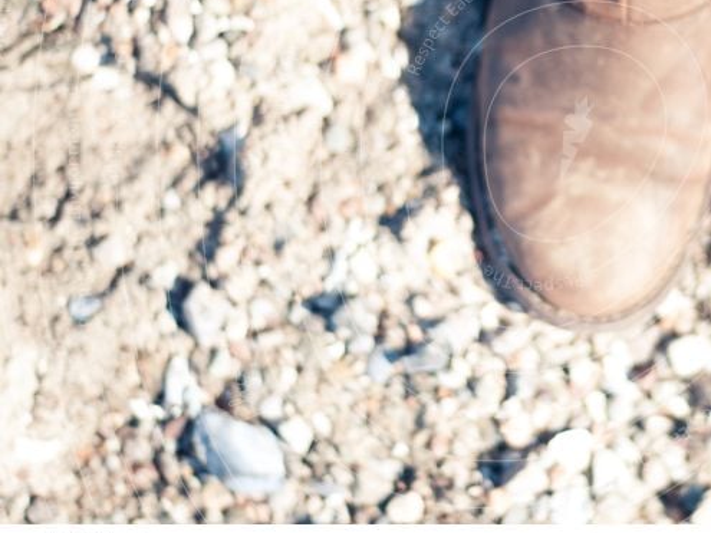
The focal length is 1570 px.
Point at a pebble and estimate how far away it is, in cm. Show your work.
Position in the image: (239, 453)
Edges: (196, 421), (282, 484)
Apparent size = sqrt((282 - 196)^2 + (484 - 421)^2) = 107 px
Physical size ≈ 4.7 cm
Depth = focal length * physical size / apparent size = 1570 * 4.7 / 107 = 69.0 cm
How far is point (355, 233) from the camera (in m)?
0.701
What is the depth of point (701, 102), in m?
0.675
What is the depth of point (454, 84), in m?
0.712
